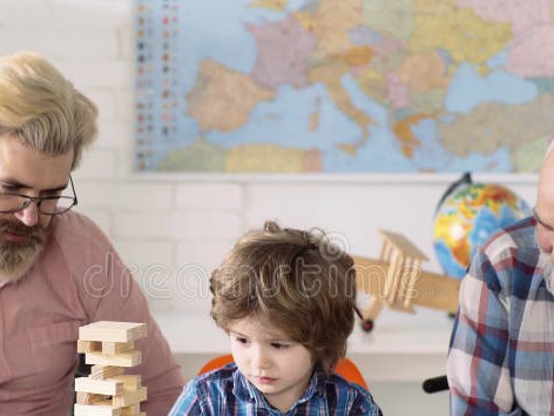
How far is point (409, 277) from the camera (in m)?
3.26
